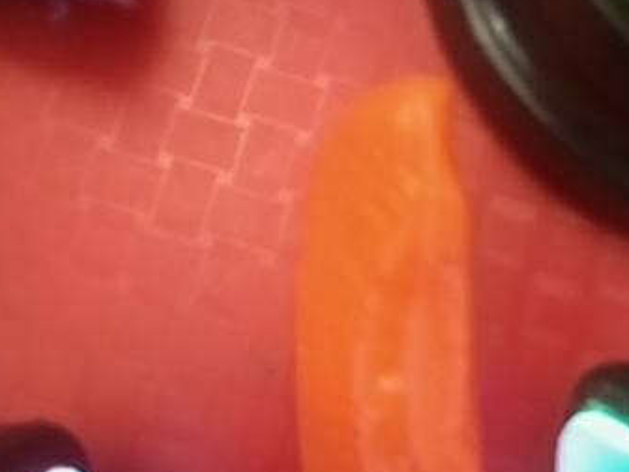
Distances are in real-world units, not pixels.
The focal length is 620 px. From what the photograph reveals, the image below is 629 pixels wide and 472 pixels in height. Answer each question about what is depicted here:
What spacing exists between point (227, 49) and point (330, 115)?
0.017 meters

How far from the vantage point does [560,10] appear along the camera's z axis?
6.6 cm

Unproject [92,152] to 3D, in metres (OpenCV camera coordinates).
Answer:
(-0.029, -0.011, 0.082)

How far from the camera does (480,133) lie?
82 mm

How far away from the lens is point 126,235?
0.264 ft

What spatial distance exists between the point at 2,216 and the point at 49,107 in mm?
16

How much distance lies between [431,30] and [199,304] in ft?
0.161

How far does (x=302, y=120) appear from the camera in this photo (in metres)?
0.083

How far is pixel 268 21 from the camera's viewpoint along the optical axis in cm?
8.6

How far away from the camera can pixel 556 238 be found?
0.080 meters

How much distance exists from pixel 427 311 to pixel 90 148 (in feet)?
0.166

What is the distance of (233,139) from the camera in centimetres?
8.3

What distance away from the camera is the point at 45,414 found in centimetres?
7.6

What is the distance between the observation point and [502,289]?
0.259 ft

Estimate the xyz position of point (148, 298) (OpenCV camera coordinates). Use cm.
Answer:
(-2.1, 0.8, 7.9)

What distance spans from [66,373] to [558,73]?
0.070m

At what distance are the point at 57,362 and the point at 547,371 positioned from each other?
0.203 feet

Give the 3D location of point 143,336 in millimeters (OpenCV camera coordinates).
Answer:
(-22, 13, 78)
